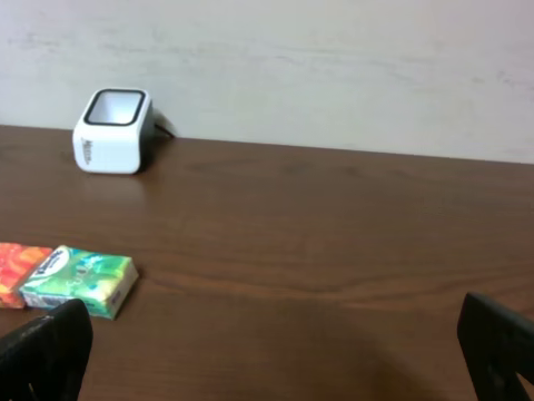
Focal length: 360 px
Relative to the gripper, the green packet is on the left.
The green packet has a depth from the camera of 29 cm.
